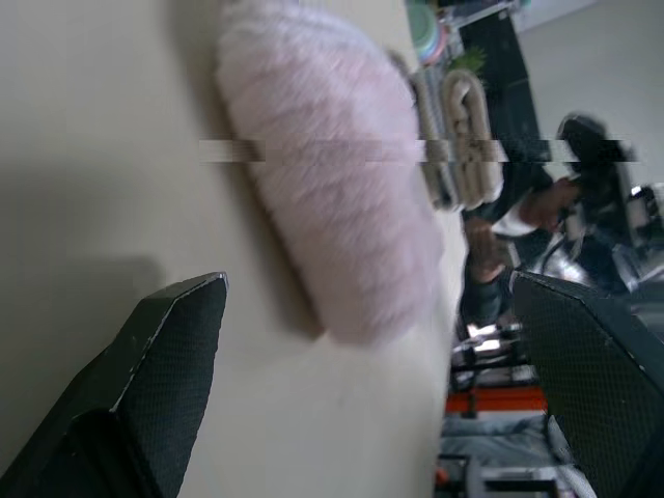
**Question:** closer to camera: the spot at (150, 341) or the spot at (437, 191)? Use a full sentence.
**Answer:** Comparing the spot at (150, 341) with the spot at (437, 191), the nearer to the camera is the spot at (150, 341).

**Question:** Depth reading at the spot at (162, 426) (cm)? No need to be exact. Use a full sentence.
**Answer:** The z-distance from the camera to the spot at (162, 426) is 7 cm.

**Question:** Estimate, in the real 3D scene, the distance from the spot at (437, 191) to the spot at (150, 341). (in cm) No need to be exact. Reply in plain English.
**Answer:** Straight-line distance, the spot at (437, 191) to the spot at (150, 341): 48 cm.

